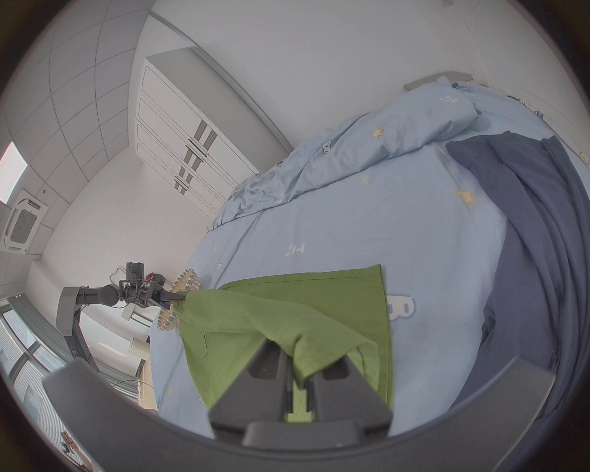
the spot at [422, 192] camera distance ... 22.0 cm
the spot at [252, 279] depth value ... 37.2 cm
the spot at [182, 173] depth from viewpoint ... 161.5 cm
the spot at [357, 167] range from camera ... 38.4 cm
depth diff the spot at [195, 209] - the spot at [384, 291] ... 206.1 cm
